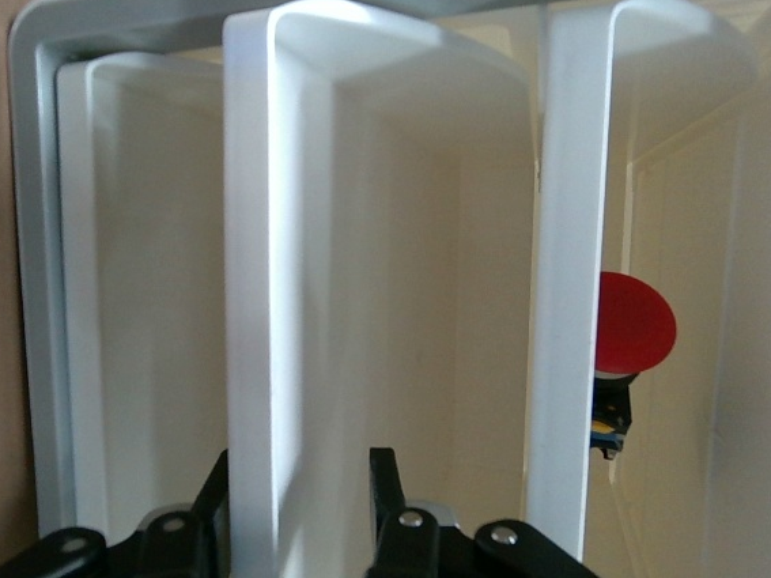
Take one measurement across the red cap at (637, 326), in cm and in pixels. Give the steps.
Physical size ≈ 2.9 cm
Edges: (634, 373), (640, 281)
Apparent size = √((640 - 634)² + (373 - 281)²) = 92 px
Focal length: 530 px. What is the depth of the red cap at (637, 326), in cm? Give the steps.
Depth = focal length · physical size / apparent size = 530 · 2.9 / 92 = 16.7 cm
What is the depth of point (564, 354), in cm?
10.5
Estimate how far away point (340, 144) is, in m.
0.152
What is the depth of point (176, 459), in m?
0.191
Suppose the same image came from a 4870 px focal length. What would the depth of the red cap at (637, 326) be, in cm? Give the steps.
Depth = focal length · physical size / apparent size = 4870 · 2.9 / 92 = 153.5 cm
